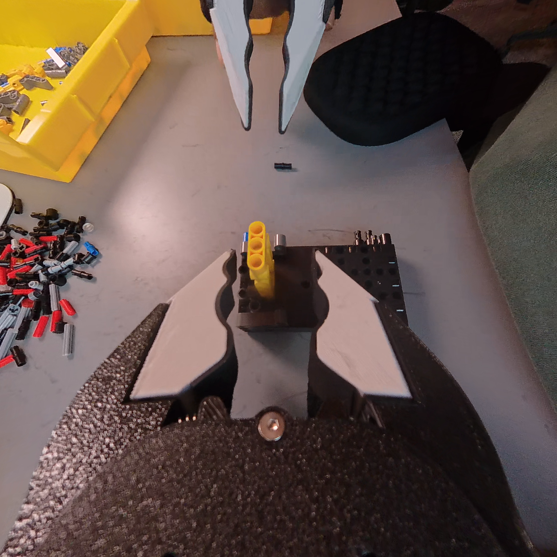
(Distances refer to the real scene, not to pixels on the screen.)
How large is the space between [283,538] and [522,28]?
2.129 meters

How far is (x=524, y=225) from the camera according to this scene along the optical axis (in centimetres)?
14.0

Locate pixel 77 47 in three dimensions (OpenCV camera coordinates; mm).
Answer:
(-240, -274, 278)

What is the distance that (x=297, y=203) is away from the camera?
0.204 metres

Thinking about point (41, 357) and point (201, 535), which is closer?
point (201, 535)

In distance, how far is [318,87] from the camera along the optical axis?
0.225 metres

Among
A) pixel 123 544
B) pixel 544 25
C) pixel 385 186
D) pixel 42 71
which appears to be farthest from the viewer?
pixel 544 25

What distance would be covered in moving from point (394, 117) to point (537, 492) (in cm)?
27.2

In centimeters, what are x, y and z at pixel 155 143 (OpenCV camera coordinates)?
(-12.6, -13.8, 23.9)

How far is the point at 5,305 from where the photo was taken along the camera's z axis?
0.186 m

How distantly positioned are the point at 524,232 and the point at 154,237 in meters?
0.262

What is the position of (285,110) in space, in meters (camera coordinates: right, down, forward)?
(0.005, -0.123, 0.171)

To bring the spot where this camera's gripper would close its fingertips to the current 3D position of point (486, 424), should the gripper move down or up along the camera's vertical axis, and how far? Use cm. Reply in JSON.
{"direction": "down", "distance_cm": 10.3}

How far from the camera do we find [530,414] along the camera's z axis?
141mm

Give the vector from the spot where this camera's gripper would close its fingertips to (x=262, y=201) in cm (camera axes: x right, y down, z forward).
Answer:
(-1.4, -5.4, 5.4)

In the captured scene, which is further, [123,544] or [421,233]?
[421,233]

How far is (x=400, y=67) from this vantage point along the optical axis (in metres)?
0.220

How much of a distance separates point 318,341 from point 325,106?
9.20 inches

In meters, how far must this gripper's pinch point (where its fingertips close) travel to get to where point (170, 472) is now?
0.121

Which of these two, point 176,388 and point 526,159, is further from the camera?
point 526,159

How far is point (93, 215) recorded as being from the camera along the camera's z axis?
21.4 centimetres

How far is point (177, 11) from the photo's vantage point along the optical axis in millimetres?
271

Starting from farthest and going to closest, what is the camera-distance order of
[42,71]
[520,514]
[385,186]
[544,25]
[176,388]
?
[544,25] > [42,71] > [385,186] > [520,514] > [176,388]

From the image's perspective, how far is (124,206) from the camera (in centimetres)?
21.5

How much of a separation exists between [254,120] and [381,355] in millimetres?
256

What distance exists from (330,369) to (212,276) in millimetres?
67

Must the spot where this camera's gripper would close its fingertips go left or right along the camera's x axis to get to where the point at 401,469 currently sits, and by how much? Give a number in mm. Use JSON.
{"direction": "right", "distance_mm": 24}
